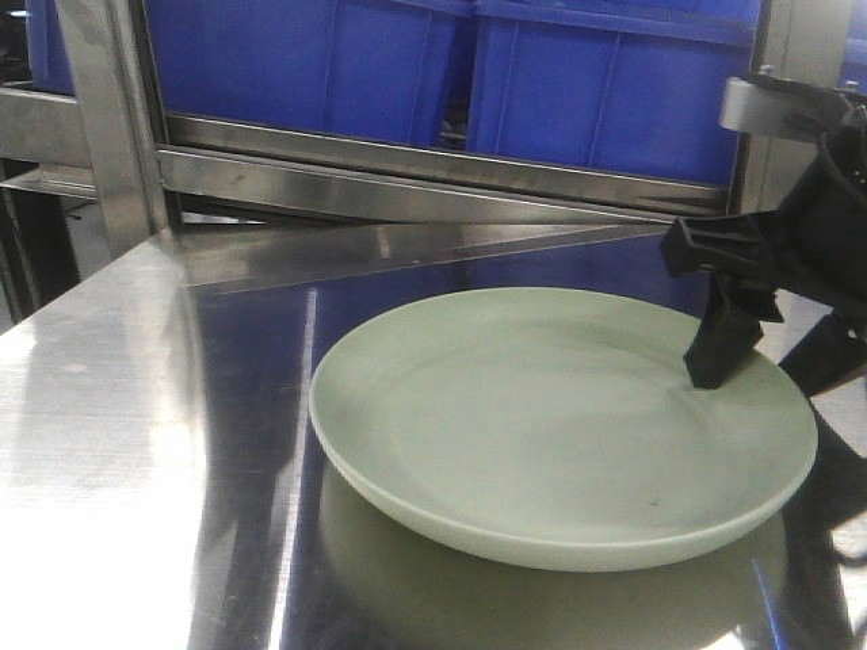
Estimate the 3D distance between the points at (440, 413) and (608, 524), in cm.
10.6
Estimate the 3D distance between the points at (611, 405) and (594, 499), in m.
0.079
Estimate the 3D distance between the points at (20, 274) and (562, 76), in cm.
141.4
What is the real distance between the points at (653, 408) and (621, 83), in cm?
45.2
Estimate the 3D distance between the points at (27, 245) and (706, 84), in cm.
149.3
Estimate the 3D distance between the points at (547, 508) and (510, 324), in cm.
16.2
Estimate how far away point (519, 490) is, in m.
0.283
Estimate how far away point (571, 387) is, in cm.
36.3
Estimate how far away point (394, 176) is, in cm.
69.6
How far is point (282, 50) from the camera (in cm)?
72.5
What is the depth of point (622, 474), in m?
0.293
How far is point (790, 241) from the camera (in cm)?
29.1
